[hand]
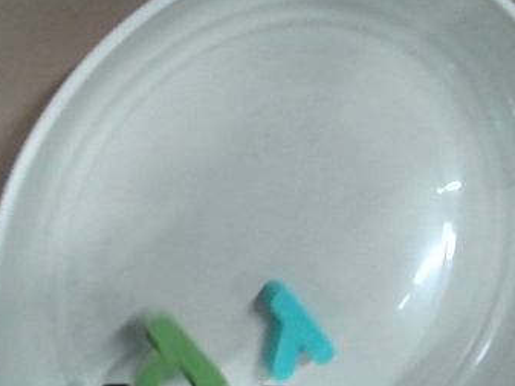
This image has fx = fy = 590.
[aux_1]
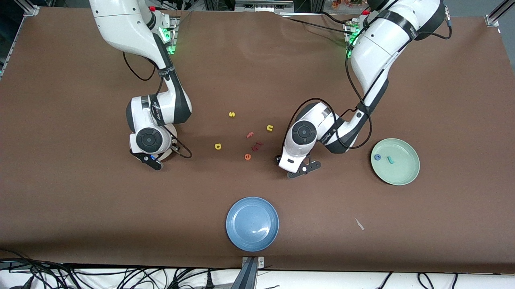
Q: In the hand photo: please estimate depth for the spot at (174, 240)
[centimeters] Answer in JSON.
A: {"answer_cm": 17.5}
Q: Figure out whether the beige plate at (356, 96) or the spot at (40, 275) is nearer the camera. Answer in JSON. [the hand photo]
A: {"answer": "spot at (40, 275)"}
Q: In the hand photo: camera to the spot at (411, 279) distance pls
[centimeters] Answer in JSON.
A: {"answer_cm": 21.4}
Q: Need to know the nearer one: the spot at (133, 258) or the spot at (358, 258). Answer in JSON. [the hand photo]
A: {"answer": "spot at (133, 258)"}
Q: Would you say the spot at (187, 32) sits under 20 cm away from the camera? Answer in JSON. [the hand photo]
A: {"answer": true}
